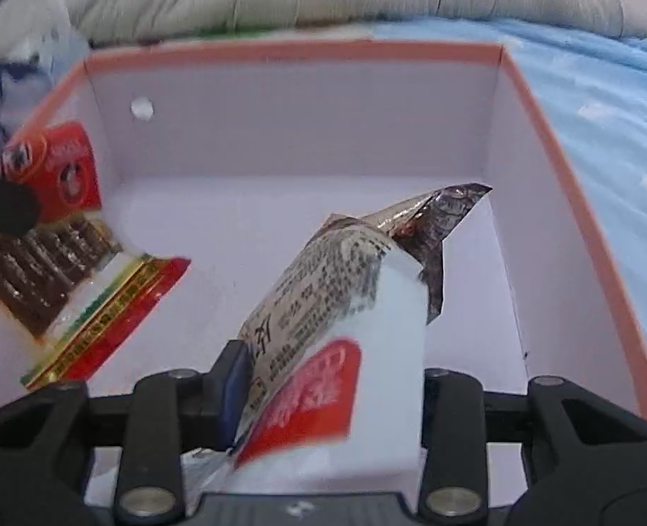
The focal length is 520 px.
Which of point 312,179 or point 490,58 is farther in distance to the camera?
point 312,179

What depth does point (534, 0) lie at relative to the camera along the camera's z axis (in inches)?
21.71

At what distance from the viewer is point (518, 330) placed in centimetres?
29.6

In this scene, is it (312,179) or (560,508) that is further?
(312,179)

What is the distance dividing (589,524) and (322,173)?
36.3 cm

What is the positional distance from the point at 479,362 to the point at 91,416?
0.241 meters

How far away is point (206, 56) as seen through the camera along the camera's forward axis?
1.080 feet

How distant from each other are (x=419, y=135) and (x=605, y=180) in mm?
173

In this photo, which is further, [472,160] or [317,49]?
[472,160]

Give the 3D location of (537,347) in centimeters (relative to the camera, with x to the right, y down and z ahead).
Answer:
(11.6, 4.7, 26.4)

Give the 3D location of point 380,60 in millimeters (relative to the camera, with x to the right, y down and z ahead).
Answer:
(39, -134, 328)

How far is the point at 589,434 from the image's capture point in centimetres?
7.8

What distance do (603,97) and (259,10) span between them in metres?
0.406

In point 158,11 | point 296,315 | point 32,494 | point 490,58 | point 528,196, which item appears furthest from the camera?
point 158,11

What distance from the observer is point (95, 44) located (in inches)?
22.56

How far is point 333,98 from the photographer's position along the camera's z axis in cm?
35.0

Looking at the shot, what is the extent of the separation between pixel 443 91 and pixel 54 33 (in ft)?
1.480

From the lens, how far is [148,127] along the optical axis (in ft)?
1.223

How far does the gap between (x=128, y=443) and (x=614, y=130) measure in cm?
50.2

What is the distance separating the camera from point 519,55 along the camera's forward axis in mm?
530

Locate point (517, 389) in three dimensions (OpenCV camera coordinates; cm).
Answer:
(10.8, 7.1, 27.0)

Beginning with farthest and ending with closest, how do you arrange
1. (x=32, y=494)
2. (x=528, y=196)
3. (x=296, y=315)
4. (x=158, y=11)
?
(x=158, y=11)
(x=528, y=196)
(x=296, y=315)
(x=32, y=494)

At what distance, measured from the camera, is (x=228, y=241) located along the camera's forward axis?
1.181ft
